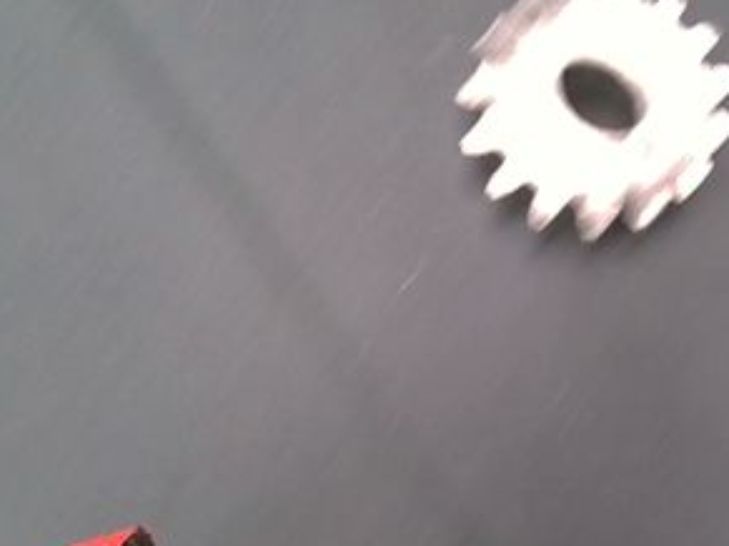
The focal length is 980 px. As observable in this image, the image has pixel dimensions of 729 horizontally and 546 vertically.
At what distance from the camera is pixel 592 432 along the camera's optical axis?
16.2cm

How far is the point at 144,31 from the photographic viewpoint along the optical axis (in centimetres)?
18.1

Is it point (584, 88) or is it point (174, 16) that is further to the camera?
point (174, 16)

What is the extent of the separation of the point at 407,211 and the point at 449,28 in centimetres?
3.4

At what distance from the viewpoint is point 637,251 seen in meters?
0.17

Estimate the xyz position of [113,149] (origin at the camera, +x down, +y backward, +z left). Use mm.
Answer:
(-21, -178, 41)

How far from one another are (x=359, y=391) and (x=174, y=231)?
0.136ft

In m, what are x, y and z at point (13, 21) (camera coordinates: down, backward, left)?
(-0.043, -0.183, 0.058)

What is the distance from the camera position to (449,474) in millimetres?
162

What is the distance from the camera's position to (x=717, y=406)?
16.1 cm

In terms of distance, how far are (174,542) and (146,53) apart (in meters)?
0.08

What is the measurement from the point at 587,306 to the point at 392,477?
1.74 inches

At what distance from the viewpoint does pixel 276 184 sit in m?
0.17

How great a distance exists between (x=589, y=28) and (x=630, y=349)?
0.05 meters

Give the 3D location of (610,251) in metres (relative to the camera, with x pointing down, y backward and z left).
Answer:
(-0.004, -0.168, -0.043)

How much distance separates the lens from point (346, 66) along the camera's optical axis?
0.583 feet

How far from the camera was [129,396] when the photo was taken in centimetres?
16.9

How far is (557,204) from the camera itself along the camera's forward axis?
0.15 m

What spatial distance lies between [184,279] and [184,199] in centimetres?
1.4

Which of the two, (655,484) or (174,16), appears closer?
(655,484)
